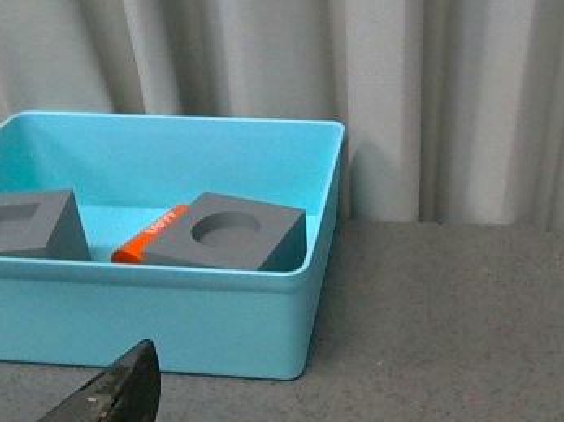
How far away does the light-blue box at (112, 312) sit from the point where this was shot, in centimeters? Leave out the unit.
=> 44.4
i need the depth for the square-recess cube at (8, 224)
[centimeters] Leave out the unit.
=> 53.3
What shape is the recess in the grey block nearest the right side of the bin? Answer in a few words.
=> Round, like a shallow circle
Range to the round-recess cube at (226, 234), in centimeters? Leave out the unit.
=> 50.1
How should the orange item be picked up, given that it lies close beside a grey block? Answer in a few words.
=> Grip it gently from above
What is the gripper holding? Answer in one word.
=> Nothing
